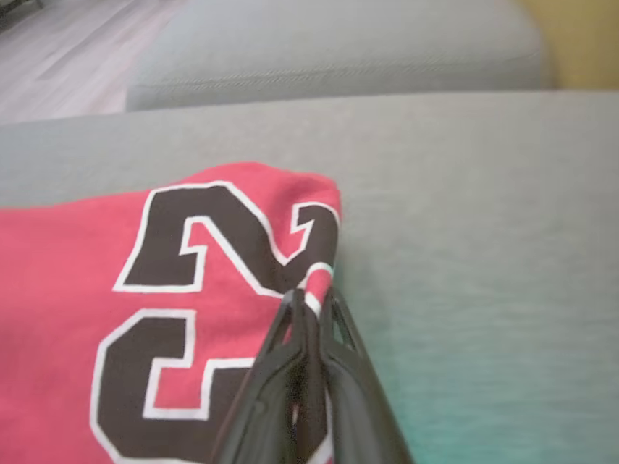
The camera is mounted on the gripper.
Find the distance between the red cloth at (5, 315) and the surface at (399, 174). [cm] 19.3 cm
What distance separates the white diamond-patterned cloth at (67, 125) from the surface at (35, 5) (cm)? not visible
